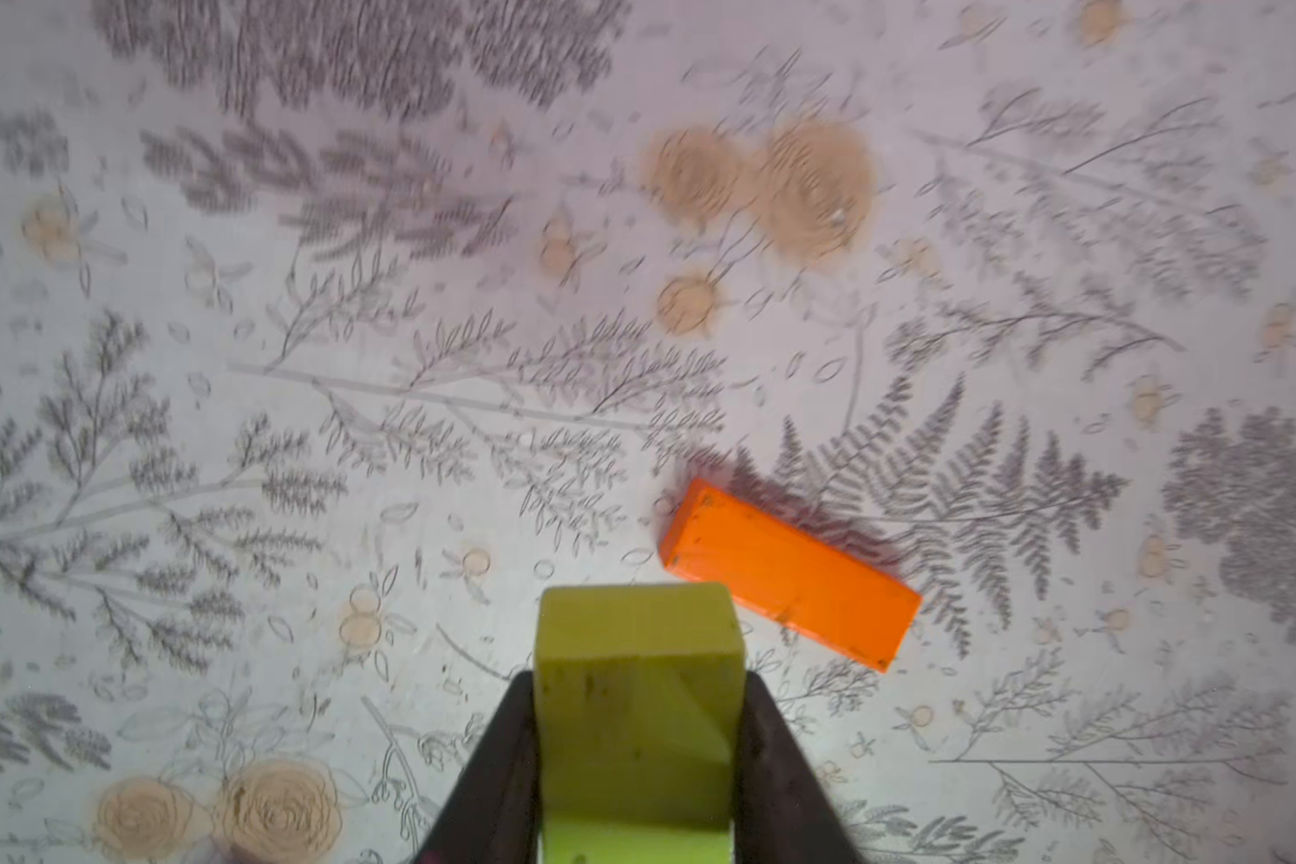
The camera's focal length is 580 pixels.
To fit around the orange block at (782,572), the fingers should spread 2.8 cm.
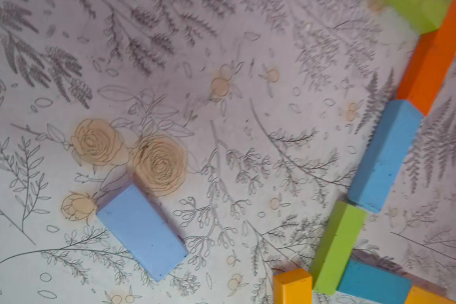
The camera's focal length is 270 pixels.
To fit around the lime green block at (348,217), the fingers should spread 2.8 cm.
